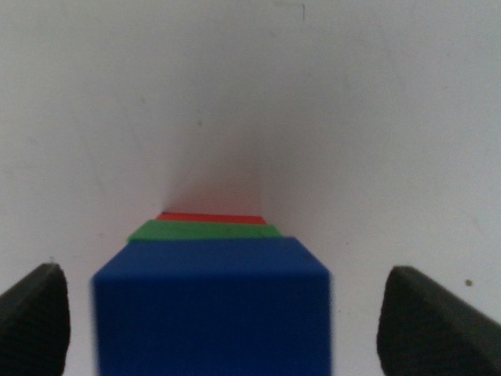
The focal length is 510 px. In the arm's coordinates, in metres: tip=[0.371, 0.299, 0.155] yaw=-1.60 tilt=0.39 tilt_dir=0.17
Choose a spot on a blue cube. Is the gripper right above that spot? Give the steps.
Blue cube: at (211, 307)
Spot straight below the gripper: (224, 283)
Gap right in the picture ≈ -0.004 m
Gap up in the picture ≈ -0.006 m
Picture right, in the arm's axes = (cos(yaw), sin(yaw)) = (cos(-1.60), sin(-1.60)) = (-0.029, -1.000)
Picture up, in the arm's axes = (-sin(yaw), cos(yaw)) = (1.000, -0.029)
Move = gap right · picture right + gap up · picture up = -0.004 · (-0.029, -1.000) + (-0.006) · (1.000, -0.029) = (-0.006, 0.004) m
New position = tip + move = (0.371, 0.299) + (-0.006, 0.004) = (0.365, 0.303) m
Length of the move = √((-0.006)² + 0.004²) = 0.007 m
Lined up (within 0.02 m)? 0.007 < 0.02, so yes
